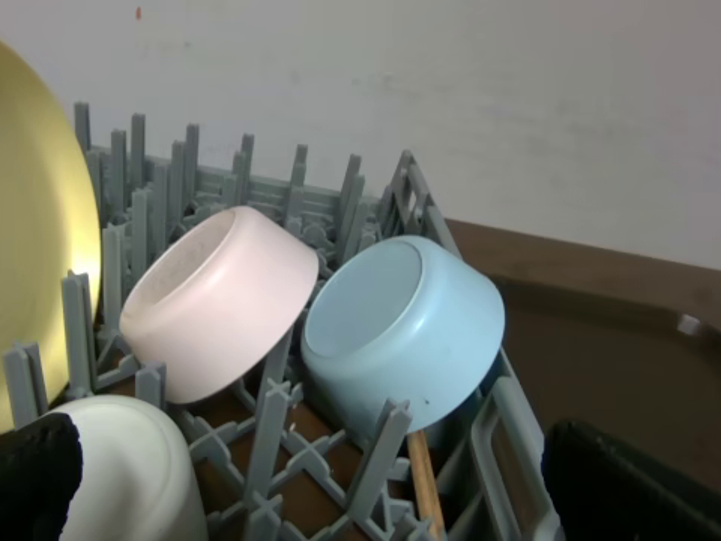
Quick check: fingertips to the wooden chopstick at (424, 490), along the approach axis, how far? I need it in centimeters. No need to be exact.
About 11 centimeters.
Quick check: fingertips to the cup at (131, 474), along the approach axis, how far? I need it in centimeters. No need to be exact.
About 3 centimeters.
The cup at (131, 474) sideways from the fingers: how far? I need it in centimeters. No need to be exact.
Left 5 centimeters.
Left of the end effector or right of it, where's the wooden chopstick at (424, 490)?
Right.
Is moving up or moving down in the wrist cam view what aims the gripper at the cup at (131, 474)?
Down.
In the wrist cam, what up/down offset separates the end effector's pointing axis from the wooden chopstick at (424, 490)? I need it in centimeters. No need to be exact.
Down 14 centimeters.
